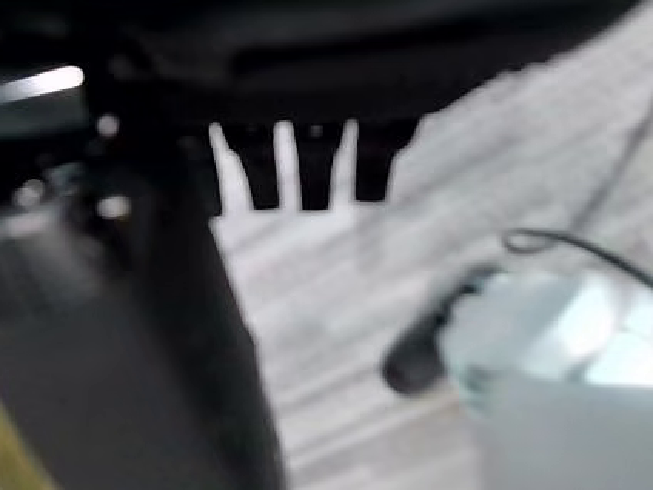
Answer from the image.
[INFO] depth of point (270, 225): 0.63m.
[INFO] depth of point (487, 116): 0.54m.
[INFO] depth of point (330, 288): 0.62m.
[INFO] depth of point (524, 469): 0.18m.
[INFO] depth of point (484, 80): 0.06m.
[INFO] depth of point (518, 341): 0.26m.
